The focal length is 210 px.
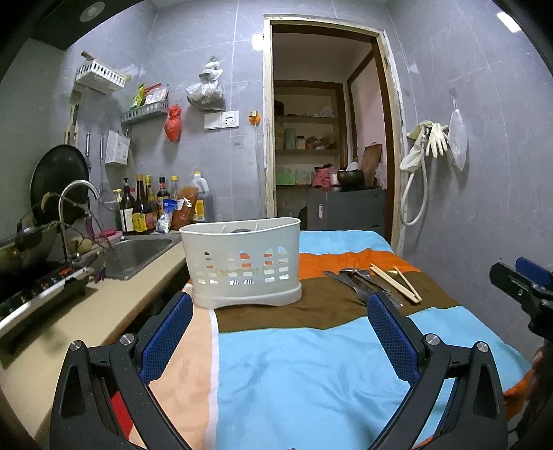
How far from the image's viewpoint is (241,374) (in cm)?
18.4

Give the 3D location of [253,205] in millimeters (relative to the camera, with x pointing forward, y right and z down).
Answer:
(1013, -114, -138)

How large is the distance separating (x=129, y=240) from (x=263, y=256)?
0.739 m

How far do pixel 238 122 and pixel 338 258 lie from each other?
0.786 meters

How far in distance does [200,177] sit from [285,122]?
163.7 centimetres

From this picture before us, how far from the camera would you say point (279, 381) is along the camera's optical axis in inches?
6.85

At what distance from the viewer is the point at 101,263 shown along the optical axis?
38.7cm

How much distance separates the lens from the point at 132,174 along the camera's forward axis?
91.6cm

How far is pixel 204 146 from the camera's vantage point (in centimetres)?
93.0

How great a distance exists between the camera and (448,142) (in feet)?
2.066

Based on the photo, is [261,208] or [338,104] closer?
[261,208]

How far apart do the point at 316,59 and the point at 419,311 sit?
2.500m

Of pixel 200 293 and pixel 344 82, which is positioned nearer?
pixel 200 293

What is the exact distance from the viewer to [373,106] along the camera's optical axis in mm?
1432

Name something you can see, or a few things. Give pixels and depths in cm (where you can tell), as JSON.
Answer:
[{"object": "white slotted utensil caddy", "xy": [244, 263], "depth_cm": 29.6}, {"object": "sink", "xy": [138, 253]}]

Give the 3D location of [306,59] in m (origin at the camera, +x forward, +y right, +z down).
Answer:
(1.737, 0.317, -1.921)

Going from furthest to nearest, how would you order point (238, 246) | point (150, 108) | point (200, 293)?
1. point (150, 108)
2. point (200, 293)
3. point (238, 246)

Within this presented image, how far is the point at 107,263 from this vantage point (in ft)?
1.468
